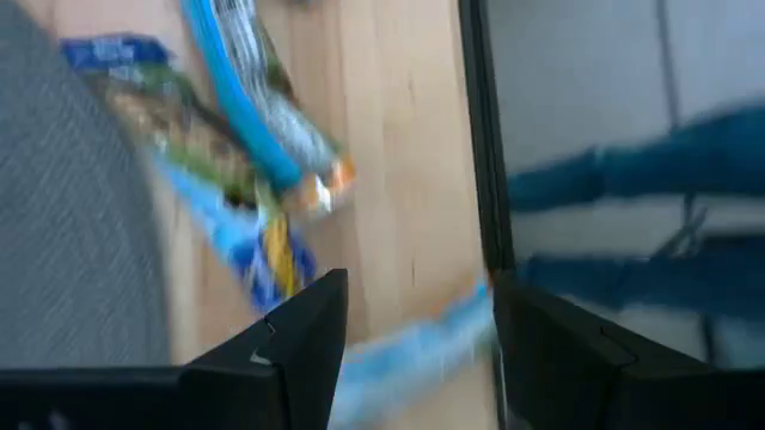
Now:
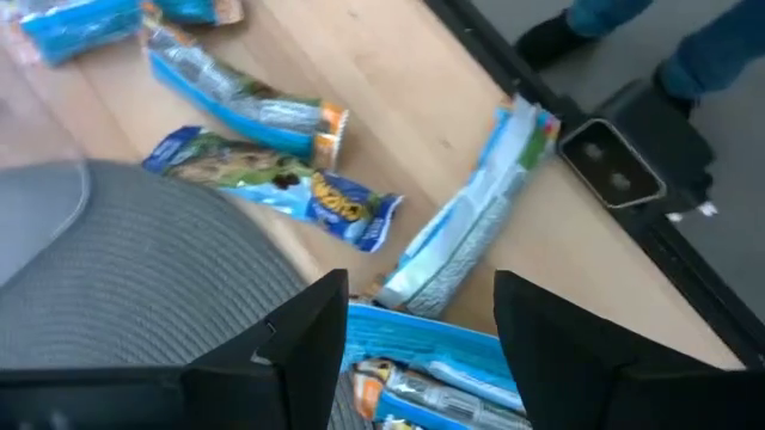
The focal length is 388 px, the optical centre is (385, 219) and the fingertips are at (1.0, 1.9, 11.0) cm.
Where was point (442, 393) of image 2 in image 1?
out of view
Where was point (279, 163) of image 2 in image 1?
[248, 176]
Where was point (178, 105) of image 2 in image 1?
[169, 10]
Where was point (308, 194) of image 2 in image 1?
[256, 231]
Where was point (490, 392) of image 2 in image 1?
out of view
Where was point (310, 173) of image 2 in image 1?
[274, 209]
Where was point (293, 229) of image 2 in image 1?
[198, 256]
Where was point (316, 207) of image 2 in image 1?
[256, 255]
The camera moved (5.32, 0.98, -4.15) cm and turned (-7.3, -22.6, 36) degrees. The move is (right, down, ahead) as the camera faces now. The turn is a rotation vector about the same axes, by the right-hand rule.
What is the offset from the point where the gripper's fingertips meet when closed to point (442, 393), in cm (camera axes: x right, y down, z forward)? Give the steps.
In image 1: out of view, so can't triangulate
Depth ≈ 17.3 cm
Right of the camera = (x - centre x) × depth / focal length = (442 - 385) × 17.3 / 388 = 2.5 cm
Down from the camera = (y - centre y) × depth / focal length = (393 - 219) × 17.3 / 388 = 7.8 cm
Offset = (right, down, depth) - fingertips = (2.5, 7.8, 17.3) - (1.0, 1.9, 11.0) = (1.5, 5.9, 6.3) cm
Is that point where the fingertips would close? no
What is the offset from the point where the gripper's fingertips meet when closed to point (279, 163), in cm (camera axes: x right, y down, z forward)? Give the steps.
In image 1: (248, 176)
Lens distortion: small
Corrected for the turn = (248, 176) rotated by (7.3, 22.6, -36) degrees = (383, 171)
Parallax in x = 383 - 279 = 104 px
Pixels from centre = 383 - 385 = -2 px
Depth = (focal length × move right - pixels from centre × move ahead) / parallax = (388 × 5.32 - (-2) × (-4.15)) / 104 = (2064.16 - 8.3) / 104 = 2055.86 / 104 = 19.8 cm
Right of the camera = (x - centre x) × depth / focal length = (279 - 385) × 19.8 / 388 = -5.4 cm
Down from the camera = (y - centre y) × depth / focal length = (163 - 219) × 19.8 / 388 = -2.9 cm
Offset = (right, down, depth) - fingertips = (-5.4, -2.9, 19.8) - (1.0, 1.9, 11.0) = (-6.4, -4.8, 8.8) cm
Is that point where the fingertips would close? no
